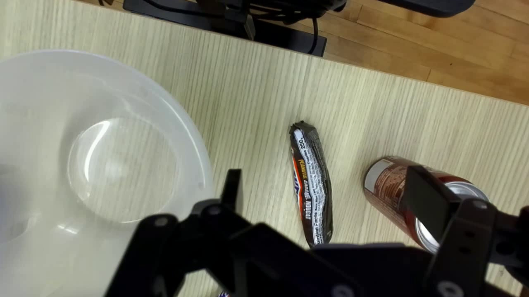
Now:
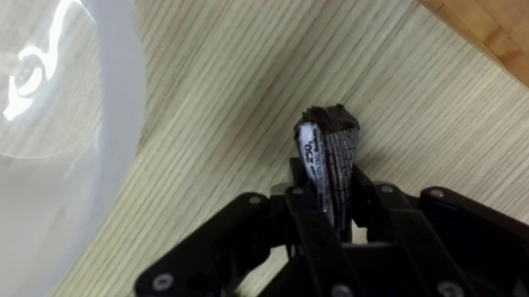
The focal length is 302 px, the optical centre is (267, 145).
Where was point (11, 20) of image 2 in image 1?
[116, 148]
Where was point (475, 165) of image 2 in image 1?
[381, 120]
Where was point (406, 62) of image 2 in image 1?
[319, 85]
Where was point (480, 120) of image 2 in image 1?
[371, 97]
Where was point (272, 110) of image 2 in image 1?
[263, 137]
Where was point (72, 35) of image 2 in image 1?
[149, 142]
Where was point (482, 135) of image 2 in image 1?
[376, 104]
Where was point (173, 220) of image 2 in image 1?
hidden
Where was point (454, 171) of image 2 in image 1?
[372, 128]
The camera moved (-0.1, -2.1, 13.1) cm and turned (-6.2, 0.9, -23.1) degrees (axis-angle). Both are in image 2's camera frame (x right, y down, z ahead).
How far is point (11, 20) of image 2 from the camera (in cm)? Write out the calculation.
Same point in image 1: (116, 148)
Lens distortion: small
With the camera's turn undone = (116, 148) rotated by (6.2, -0.9, 23.1) degrees = (126, 54)
Disparity in x = 126 − 11 = 115 px
Pixels from centre = 126 − 267 = -141 px
Depth = (focal length × move right − pixels from centre × move ahead) / disparity = (302 × (-0.1) − (-141) × 13.1) / 115 = (-30.2 − (-1847.1)) / 115 = 1816.9 / 115 = 15.8 cm
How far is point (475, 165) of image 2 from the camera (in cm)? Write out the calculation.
Same point in image 1: (381, 120)
Lens distortion: small
With the camera's turn undone = (381, 120) rotated by (6.2, -0.9, 23.1) degrees = (384, 134)
Disparity in x = 384 − 475 = -91 px
Pixels from centre = 384 − 267 = 117 px
Depth = (focal length × move right − pixels from centre × move ahead) / disparity = (302 × (-0.1) − 117 × 13.1) / (-91) = (-30.2 − 1532.7) / (-91) = -1562.9 / (-91) = 17.2 cm
